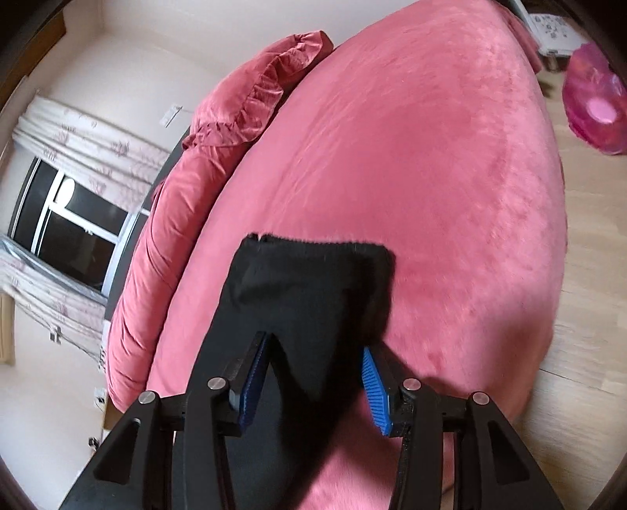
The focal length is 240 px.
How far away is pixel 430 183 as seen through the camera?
13.4cm

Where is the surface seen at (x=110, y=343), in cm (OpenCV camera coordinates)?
(-82.4, 28.7, 69.6)

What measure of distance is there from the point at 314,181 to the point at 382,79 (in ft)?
0.62

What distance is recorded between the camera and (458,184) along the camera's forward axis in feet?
0.38

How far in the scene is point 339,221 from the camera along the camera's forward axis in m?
0.19

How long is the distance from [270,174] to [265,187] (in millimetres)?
27

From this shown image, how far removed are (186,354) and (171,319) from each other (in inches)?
12.15

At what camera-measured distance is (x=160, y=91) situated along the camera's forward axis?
1423 millimetres

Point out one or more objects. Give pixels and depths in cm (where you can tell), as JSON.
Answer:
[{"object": "pink plastic container", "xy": [596, 98]}, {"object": "bed", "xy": [451, 196], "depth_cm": 11.9}, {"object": "pants", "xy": [314, 290], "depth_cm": 13.1}]

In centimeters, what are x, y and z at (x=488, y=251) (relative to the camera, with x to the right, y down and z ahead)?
(8.4, -1.1, 9.2)

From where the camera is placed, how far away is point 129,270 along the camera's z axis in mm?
717

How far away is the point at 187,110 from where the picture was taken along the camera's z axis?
1611mm

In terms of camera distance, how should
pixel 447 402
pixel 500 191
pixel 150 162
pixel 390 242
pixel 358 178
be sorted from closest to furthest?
1. pixel 447 402
2. pixel 500 191
3. pixel 390 242
4. pixel 358 178
5. pixel 150 162

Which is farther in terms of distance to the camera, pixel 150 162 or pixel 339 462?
pixel 150 162

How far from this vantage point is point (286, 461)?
0.317 ft

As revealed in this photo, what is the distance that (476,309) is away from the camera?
8.8 cm

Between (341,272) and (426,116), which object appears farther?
(426,116)

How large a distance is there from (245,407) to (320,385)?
0.05m
